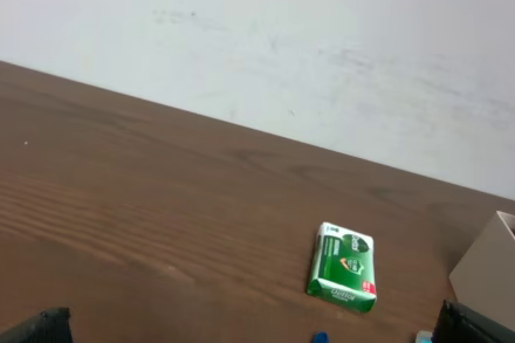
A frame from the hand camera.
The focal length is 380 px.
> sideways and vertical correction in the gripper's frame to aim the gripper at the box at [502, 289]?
right 21.8 cm, down 14.4 cm
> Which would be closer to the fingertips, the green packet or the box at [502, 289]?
the green packet
